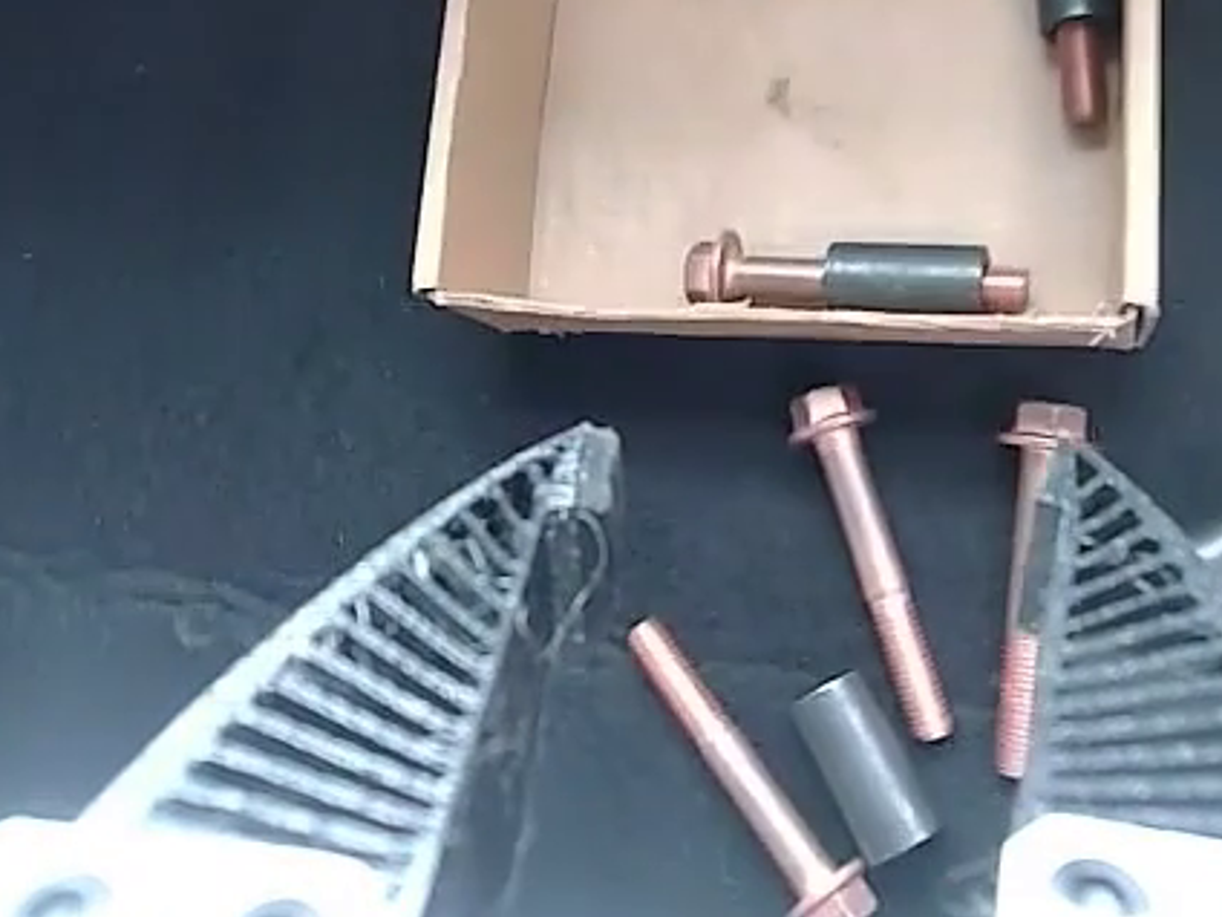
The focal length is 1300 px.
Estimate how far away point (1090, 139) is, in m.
0.287
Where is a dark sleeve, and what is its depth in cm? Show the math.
Pixel: (866, 765)
Edges: (829, 786), (903, 748)
Size in pixels = √((903 - 829)² + (786 - 748)²) = 83 px
Physical size ≈ 1.8 cm
Distance from the camera = focal length · physical size / size in pixels = 1300 · 1.8 / 83 = 28.2 cm
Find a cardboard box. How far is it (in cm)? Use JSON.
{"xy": [476, 1], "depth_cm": 30.2}
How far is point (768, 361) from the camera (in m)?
0.308
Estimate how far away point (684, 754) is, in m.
0.301
